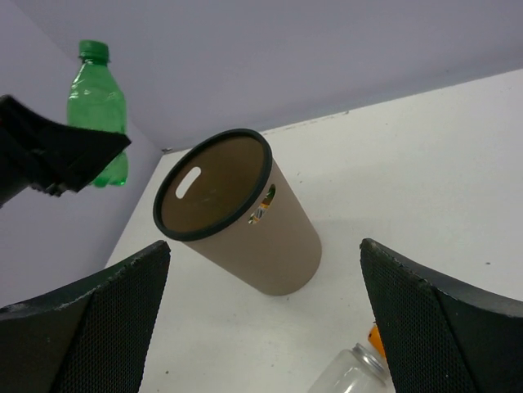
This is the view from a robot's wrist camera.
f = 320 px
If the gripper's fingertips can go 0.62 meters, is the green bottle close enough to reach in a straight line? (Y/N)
Y

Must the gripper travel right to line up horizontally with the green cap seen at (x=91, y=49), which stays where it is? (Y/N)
N

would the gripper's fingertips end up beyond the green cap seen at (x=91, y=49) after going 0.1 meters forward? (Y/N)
N

